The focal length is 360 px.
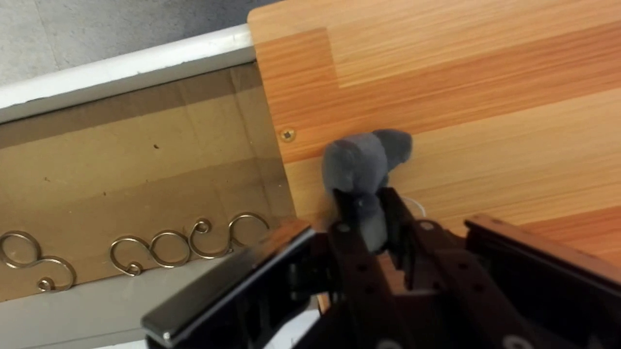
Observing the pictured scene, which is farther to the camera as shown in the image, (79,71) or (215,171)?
(215,171)

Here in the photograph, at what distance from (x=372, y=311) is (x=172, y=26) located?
31.00 inches

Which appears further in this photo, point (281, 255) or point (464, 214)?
point (464, 214)

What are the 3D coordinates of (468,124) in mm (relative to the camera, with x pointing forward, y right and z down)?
(187, 83, -27)

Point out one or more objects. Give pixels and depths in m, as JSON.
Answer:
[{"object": "counter", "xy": [485, 111], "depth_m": 0.185}, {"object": "sink", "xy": [145, 67], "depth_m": 0.193}, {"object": "toy", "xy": [356, 162], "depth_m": 0.163}]

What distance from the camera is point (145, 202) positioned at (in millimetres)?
309

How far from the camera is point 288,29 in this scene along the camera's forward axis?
0.179m

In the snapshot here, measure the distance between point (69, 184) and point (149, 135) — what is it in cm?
8.5

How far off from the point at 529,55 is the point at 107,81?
0.220 m

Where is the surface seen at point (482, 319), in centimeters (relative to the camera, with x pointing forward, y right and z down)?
(7.6, 3.7, 3.1)

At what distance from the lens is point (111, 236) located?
0.318m

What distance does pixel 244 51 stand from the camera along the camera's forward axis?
19.6 centimetres

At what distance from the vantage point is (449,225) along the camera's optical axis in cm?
19.8

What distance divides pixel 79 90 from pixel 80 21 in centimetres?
68.8

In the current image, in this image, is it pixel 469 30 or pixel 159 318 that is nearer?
pixel 159 318

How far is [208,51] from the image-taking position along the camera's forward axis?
19.2 cm

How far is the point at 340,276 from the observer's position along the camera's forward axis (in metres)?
0.094

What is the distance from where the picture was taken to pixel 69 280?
328 millimetres
